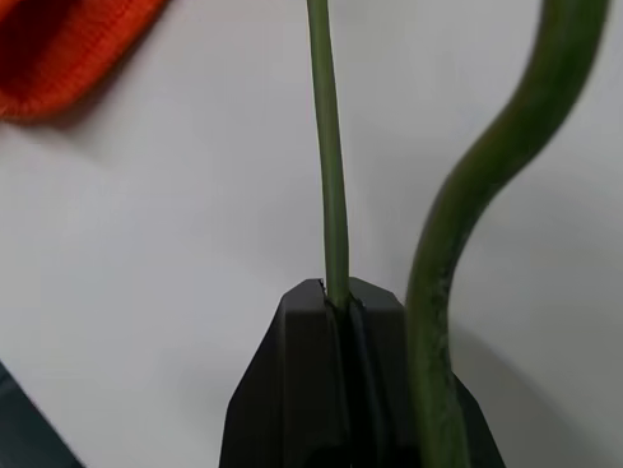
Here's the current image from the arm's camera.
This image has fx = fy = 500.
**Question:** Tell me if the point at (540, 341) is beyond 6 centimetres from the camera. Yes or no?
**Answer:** yes

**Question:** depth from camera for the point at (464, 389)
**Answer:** roughly 6.7 centimetres

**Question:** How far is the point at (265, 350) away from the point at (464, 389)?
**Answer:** roughly 2.8 centimetres

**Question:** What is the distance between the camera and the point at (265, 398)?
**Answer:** roughly 6.5 centimetres

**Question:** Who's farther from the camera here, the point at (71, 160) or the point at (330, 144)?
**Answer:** the point at (71, 160)

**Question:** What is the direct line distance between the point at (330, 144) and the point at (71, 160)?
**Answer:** roughly 9.2 centimetres

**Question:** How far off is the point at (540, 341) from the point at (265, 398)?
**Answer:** roughly 6.7 centimetres

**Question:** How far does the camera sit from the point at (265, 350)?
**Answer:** roughly 7.3 centimetres

